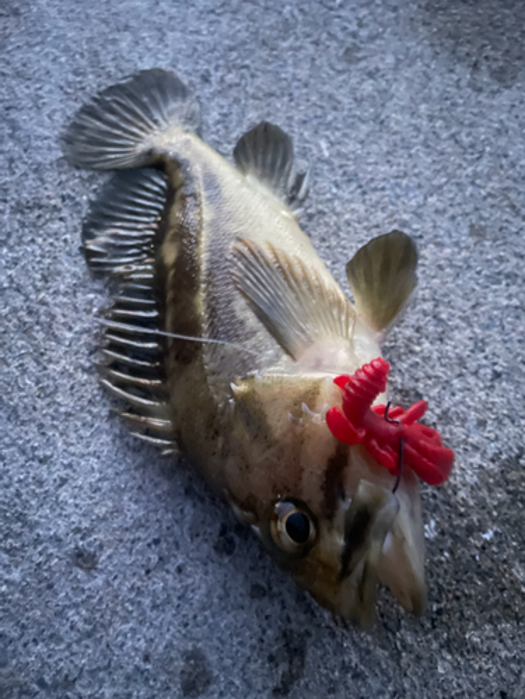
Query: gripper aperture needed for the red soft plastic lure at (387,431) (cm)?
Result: 1.7 centimeters
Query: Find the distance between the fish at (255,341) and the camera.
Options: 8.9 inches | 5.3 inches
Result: 8.9 inches
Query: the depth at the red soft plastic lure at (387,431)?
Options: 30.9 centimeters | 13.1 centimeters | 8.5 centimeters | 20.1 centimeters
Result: 20.1 centimeters
